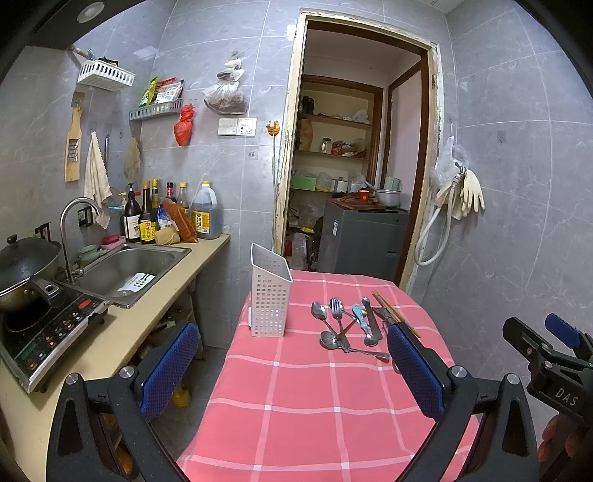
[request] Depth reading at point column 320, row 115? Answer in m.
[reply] 1.934
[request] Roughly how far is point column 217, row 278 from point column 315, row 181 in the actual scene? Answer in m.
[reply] 1.363
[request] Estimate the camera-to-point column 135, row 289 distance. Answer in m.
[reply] 0.684
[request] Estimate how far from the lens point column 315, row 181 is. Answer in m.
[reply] 2.043
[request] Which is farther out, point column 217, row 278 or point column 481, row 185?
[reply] point column 217, row 278
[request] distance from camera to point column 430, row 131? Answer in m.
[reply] 0.864
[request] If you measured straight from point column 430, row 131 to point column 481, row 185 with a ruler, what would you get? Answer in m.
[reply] 0.393
